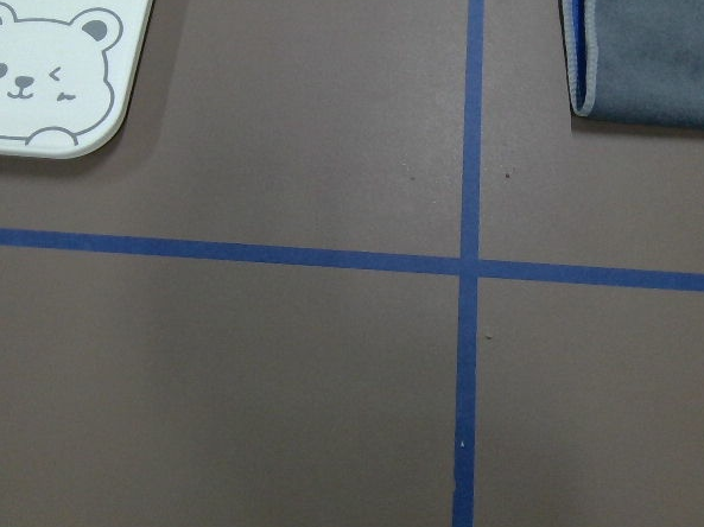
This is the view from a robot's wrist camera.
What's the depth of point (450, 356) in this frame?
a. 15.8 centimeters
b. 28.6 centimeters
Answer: b
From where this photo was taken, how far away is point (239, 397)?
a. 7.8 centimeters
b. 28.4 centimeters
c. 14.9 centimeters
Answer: b
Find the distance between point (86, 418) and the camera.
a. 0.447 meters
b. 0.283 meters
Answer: b
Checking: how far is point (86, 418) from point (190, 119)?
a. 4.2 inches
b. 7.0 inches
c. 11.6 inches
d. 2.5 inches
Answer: b
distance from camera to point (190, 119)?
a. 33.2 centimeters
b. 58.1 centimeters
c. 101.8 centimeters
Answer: a
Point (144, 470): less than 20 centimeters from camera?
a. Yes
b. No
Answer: b
